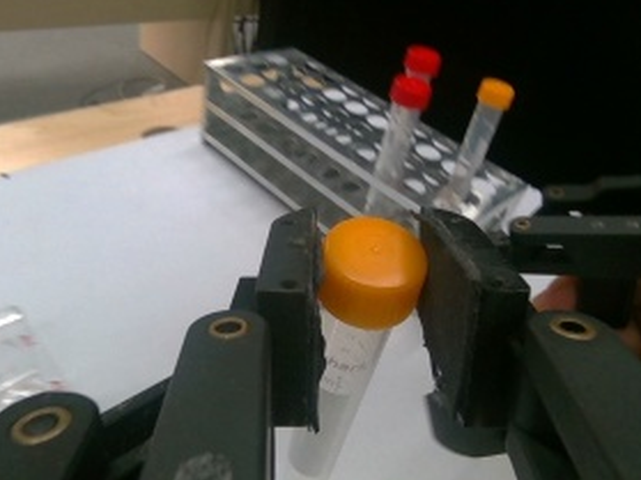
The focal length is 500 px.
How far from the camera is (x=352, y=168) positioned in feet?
1.06

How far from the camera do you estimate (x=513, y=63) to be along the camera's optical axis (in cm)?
100.9

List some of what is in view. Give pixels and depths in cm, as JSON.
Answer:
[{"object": "orange-capped test tube", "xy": [371, 272], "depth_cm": 9.9}]

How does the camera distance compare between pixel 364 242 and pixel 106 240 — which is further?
pixel 106 240

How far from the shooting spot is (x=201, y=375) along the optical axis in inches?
2.40

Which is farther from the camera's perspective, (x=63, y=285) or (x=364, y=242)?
(x=63, y=285)

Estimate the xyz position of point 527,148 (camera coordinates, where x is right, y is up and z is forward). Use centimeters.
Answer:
(42.5, 18.9, 102.7)

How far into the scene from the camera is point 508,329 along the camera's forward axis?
78mm

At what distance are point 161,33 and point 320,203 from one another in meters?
1.96

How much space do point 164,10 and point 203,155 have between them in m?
1.41

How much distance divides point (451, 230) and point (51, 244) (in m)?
0.29

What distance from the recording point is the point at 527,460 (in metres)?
0.07

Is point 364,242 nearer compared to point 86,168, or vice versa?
point 364,242

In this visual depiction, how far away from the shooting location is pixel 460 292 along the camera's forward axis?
0.271 feet

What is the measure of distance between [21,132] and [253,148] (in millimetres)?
208

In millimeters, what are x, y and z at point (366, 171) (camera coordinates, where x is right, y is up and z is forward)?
(29, 44, 318)

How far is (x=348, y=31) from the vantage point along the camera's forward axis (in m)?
1.32

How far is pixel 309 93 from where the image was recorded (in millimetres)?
388
